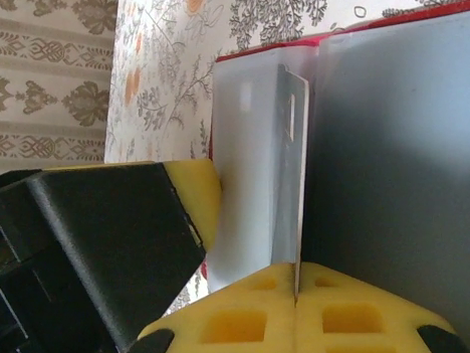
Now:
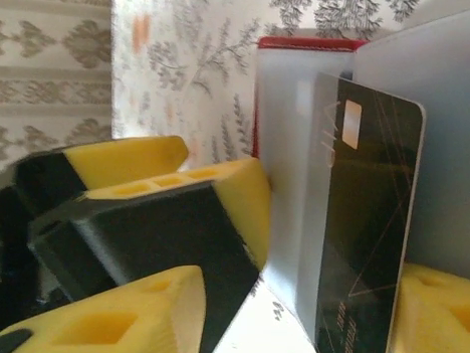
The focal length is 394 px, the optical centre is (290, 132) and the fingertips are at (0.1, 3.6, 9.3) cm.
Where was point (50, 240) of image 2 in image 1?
[4, 197]
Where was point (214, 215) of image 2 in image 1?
[163, 191]
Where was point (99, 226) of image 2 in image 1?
[50, 185]
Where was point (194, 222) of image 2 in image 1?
[142, 194]
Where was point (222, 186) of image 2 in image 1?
[172, 164]
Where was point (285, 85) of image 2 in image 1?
[233, 89]
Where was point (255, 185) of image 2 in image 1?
[202, 175]
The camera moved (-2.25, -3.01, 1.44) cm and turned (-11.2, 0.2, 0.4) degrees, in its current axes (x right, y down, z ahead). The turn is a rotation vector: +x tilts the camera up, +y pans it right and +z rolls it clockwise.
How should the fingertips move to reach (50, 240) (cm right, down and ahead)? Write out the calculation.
Same point in image 1: (4, 197)
Lens distortion: small
Corrected for the turn = (4, 197) rotated by (11.2, -0.2, -0.4) degrees = (6, 121)
Disparity in y = 121 - 240 = -119 px
Pixels from centre = 121 - 132 = -11 px
Depth = (focal length × move down - pixels from centre × move ahead) / disparity = (394 × (-3.01) - (-11) × 1.44) / (-119) = (-1185.94 - (-15.84)) / (-119) = -1170.1 / (-119) = 9.8 cm
Right of the camera = (x - centre x) × depth / focal length = (50 - 290) × 9.8 / 394 = -6.0 cm
Down from the camera = (y - centre y) × depth / focal length = (240 - 132) × 9.8 / 394 = 2.7 cm
From the fingertips = (right, down, depth) - fingertips = (-6.0, 2.7, 9.8) - (0.1, 3.6, 9.3) = (-6.1, -0.9, 0.5) cm
Between the fingers? no
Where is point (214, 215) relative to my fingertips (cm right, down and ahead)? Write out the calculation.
Same point in image 1: (163, 191)
Lens distortion: small
Corrected for the turn = (163, 191) rotated by (11.2, -0.2, -0.4) degrees = (163, 114)
Disparity in y = 114 - 215 = -101 px
Pixels from centre = 114 - 132 = -18 px
Depth = (focal length × move down - pixels from centre × move ahead) / disparity = (394 × (-3.01) - (-18) × 1.44) / (-101) = (-1185.94 - (-25.92)) / (-101) = -1160.02 / (-101) = 11.5 cm
Right of the camera = (x - centre x) × depth / focal length = (214 - 290) × 11.5 / 394 = -2.2 cm
Down from the camera = (y - centre y) × depth / focal length = (215 - 132) × 11.5 / 394 = 2.4 cm
From the fingertips = (right, down, depth) - fingertips = (-2.2, 2.4, 11.5) - (0.1, 3.6, 9.3) = (-2.3, -1.2, 2.2) cm
Between the fingers? no
